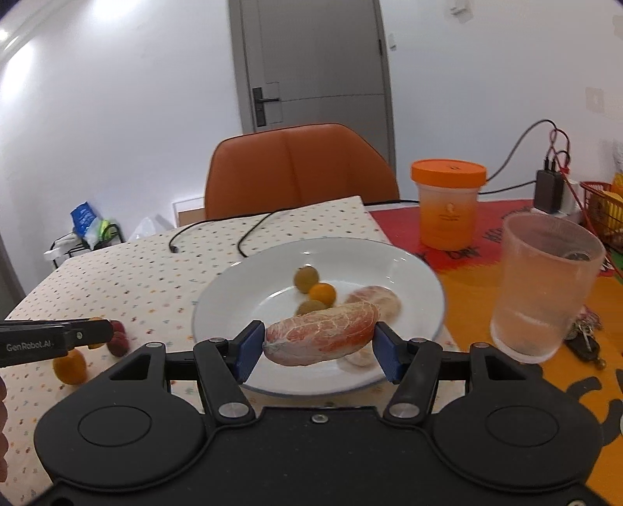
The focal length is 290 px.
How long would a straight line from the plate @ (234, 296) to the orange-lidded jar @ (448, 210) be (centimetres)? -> 26.5
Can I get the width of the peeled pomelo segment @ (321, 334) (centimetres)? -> 2.3
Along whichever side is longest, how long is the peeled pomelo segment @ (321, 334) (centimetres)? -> 5.2
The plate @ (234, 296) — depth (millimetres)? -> 269
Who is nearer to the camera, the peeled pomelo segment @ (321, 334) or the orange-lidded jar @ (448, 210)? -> peeled pomelo segment
